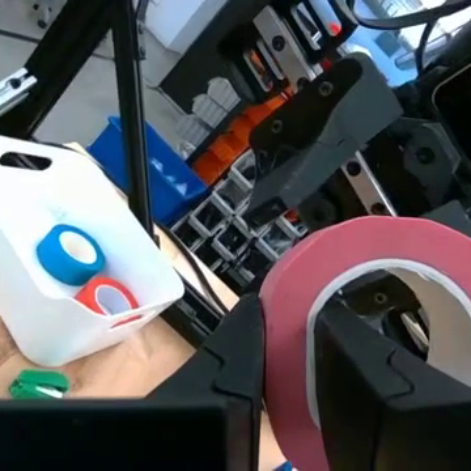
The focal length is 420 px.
### What's the actual width across the blue tape roll? A rough figure will do.
6 cm

